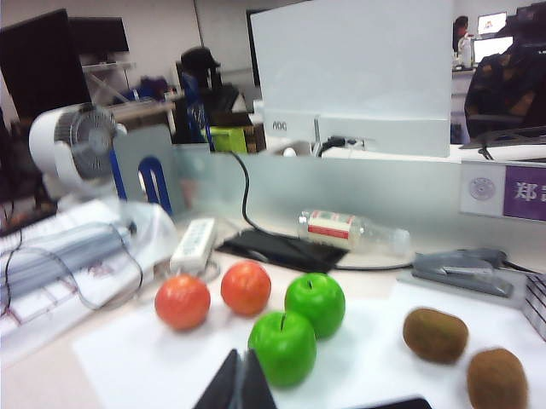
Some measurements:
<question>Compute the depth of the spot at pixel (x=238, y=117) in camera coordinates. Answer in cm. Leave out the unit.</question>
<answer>117.0</answer>
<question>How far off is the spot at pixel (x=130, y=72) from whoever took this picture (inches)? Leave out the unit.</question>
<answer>161.0</answer>
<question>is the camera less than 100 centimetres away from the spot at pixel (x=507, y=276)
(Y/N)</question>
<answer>Y.</answer>
